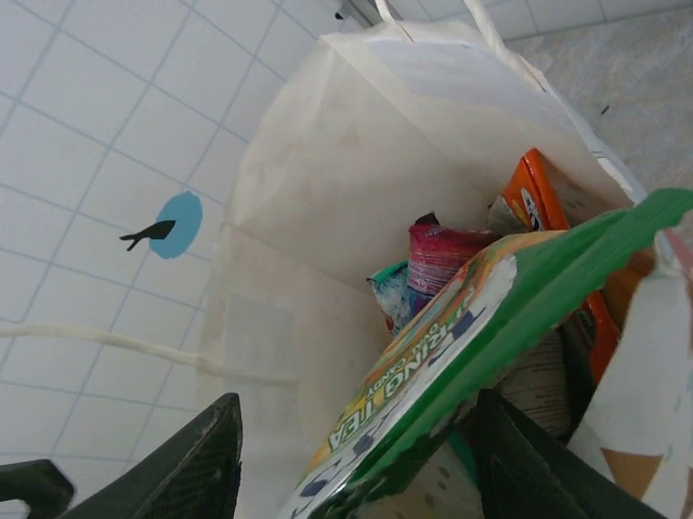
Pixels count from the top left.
> Measured from the camera, is the surface at (x=510, y=335) farther than the surface at (x=562, y=207)?
no
> How far is the surface at (x=380, y=281) from me, looking through this camera?
about 0.244 meters
> For this image, is the surface at (x=264, y=78) less than 0.89 meters away from the camera?
yes
> Checking: how far is the surface at (x=381, y=163) from my camera right now?
about 0.257 meters
> Say the depth of the surface at (x=4, y=107).
about 0.386 meters
